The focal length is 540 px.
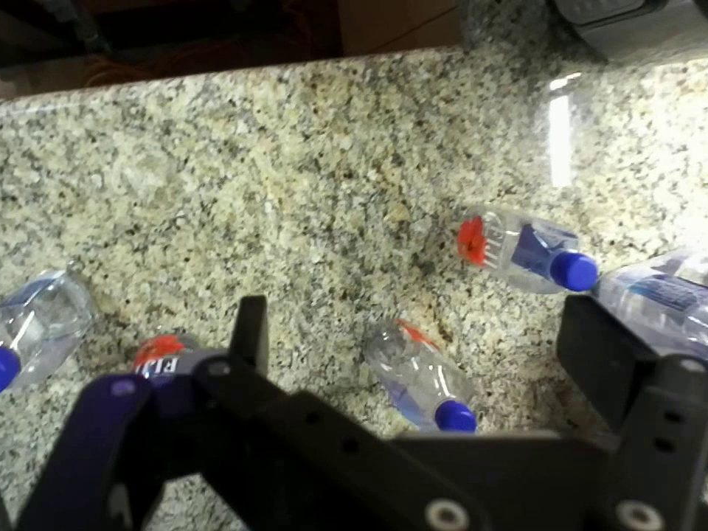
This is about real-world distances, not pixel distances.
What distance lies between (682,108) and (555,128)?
0.499 ft

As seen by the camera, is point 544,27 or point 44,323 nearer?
point 44,323

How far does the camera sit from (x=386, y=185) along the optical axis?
1.877 feet

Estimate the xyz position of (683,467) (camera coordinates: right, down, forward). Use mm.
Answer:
(48, 30, 83)

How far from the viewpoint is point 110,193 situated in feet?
1.679

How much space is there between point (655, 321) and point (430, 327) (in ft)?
0.754

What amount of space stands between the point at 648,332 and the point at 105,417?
0.622 m

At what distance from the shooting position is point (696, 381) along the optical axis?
0.115 m

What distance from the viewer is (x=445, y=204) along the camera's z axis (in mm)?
592

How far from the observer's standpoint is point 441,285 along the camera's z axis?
613 mm

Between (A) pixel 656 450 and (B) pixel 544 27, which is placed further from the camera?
(B) pixel 544 27

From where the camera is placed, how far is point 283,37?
1321mm

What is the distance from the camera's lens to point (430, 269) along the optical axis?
606 millimetres

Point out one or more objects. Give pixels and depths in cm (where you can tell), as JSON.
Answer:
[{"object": "clear bottle", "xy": [420, 376]}, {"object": "granite counter", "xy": [284, 206], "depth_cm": 55.3}]

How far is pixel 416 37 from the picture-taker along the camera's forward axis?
0.750 meters

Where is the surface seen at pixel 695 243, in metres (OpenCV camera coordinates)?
(0.405, -0.026, 0.676)

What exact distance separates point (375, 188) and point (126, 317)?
29.1cm

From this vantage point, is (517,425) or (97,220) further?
(517,425)
